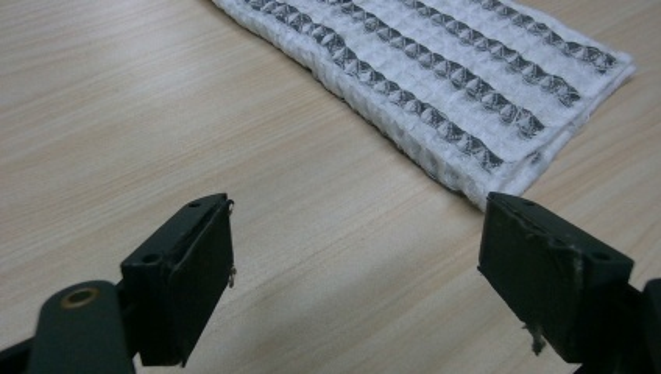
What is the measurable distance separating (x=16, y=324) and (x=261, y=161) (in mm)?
102

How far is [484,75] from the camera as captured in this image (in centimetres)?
17.7

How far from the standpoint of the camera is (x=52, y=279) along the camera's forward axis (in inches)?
4.90

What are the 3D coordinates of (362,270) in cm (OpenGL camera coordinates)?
(1.2, -3.2, -12.8)

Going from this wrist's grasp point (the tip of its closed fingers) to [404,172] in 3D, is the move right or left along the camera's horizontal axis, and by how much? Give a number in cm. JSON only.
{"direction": "right", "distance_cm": 2.3}

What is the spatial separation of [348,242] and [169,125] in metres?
0.102

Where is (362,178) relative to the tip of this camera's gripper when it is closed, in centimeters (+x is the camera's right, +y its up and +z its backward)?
(0.4, 1.1, -3.5)

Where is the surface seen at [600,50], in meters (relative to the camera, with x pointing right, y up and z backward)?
(0.151, 0.076, -0.187)

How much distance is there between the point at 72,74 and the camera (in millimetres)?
177

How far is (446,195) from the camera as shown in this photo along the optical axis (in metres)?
0.146

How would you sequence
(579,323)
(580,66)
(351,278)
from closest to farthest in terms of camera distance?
(579,323) → (351,278) → (580,66)

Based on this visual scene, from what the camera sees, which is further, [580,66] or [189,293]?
[580,66]

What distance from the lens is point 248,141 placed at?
15.8 centimetres

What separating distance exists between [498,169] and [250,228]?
10.7cm

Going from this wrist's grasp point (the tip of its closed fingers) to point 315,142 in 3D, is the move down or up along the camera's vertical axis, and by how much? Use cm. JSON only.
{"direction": "up", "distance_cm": 2.8}

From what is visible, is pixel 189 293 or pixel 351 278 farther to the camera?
pixel 351 278

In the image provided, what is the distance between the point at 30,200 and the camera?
14.0 cm

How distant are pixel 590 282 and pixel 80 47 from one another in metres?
0.245

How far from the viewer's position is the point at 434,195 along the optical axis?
5.73 inches

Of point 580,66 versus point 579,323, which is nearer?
point 579,323

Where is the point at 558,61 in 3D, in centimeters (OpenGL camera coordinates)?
(12.5, 6.9, -18.4)

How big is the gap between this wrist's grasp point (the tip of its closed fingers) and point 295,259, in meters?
0.035

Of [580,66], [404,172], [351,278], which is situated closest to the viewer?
[351,278]

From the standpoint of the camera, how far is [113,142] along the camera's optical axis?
0.156 m

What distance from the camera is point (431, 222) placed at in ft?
0.457

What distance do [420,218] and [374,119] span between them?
0.172ft

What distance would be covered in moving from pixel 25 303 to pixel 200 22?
0.164 metres
